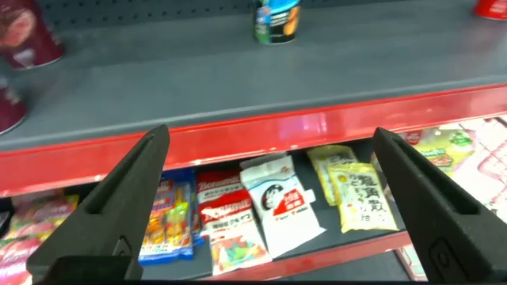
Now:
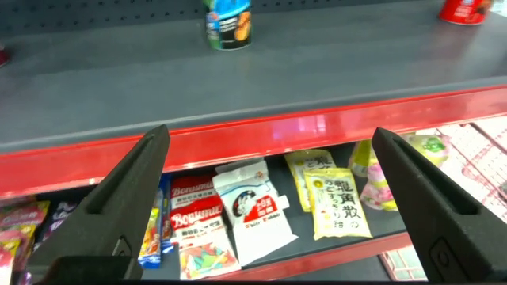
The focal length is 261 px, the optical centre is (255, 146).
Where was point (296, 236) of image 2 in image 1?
[324, 229]
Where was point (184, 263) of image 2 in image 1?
[217, 255]
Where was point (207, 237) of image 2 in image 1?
[237, 229]
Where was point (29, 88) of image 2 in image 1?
[92, 79]
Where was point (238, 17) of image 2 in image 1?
[289, 11]
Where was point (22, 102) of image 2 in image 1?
[89, 92]
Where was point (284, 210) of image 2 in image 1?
[311, 203]
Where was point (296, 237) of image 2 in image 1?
[324, 229]
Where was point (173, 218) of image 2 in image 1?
[203, 212]
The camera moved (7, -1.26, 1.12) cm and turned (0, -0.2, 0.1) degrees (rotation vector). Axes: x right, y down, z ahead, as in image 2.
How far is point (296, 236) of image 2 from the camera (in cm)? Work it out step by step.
Same point in image 1: (324, 229)
Lens distortion: small
Corrected for the turn = (324, 229) rotated by (0, 0.2, -0.1) degrees = (325, 229)
Parallax in x = 325 - 296 = 29 px
Pixels from centre = 325 - 255 = 70 px
Depth = (focal length × move right - pixels from centre × move ahead) / parallax = (261 × 7 - 70 × 1.12) / 29 = (1827 - 78.4) / 29 = 1748.6 / 29 = 60.3 cm
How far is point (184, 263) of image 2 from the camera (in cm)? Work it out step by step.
Same point in image 1: (217, 255)
Lens distortion: small
Corrected for the turn = (217, 255) rotated by (0, 0.2, -0.1) degrees = (218, 255)
Parallax in x = 218 - 184 = 34 px
Pixels from centre = 218 - 255 = -37 px
Depth = (focal length × move right - pixels from centre × move ahead) / parallax = (261 × 7 - (-37) × 1.12) / 34 = (1827 - (-41.44)) / 34 = 1868.44 / 34 = 55.0 cm
